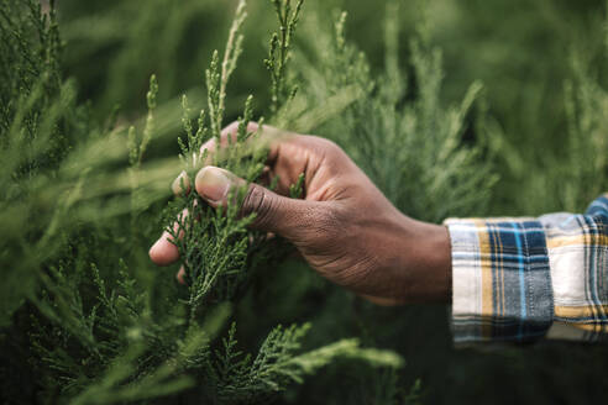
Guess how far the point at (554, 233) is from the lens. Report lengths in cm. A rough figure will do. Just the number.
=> 40
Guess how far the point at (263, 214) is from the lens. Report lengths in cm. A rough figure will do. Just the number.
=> 35
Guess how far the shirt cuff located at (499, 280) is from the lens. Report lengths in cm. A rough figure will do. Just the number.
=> 40
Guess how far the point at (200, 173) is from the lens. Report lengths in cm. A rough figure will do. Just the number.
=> 33
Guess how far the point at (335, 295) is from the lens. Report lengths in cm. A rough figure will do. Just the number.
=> 57
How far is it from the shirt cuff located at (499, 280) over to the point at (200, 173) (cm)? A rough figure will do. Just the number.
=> 23
